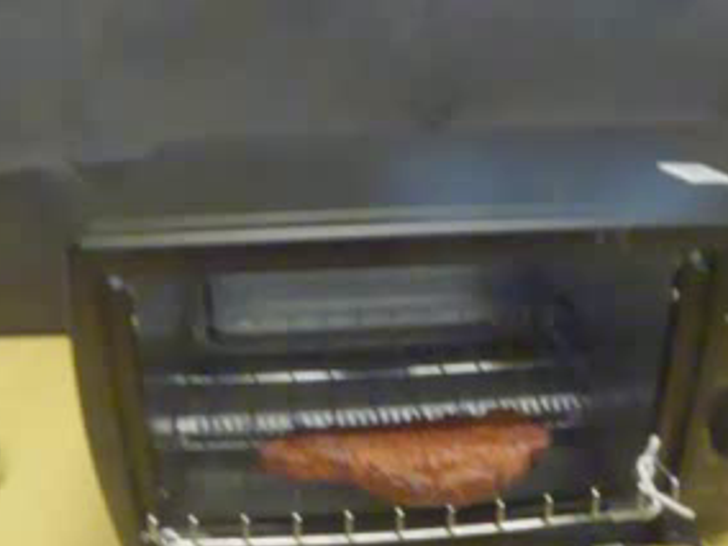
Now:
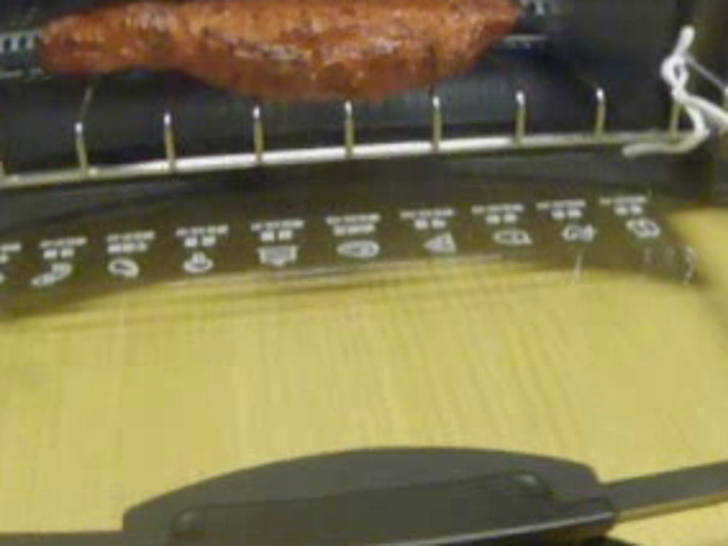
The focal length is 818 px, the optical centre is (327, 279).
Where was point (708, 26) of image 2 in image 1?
[669, 433]
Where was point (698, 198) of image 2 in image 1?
[659, 541]
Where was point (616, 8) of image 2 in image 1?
[619, 398]
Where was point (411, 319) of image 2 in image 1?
out of view
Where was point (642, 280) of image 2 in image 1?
out of view
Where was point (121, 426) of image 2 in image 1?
out of view
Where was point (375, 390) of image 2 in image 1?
out of view
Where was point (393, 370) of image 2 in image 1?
out of view
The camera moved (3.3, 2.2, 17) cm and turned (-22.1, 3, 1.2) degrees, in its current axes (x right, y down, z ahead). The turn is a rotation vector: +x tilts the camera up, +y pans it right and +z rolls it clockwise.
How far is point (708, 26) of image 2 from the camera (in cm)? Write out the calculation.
Match in image 1: (669, 433)
Lens distortion: too large to triangulate
Estimated depth ~ 23.1 cm
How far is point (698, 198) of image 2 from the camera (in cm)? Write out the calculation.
Match in image 1: (659, 541)
Lens distortion: too large to triangulate
Estimated depth ~ 27.0 cm
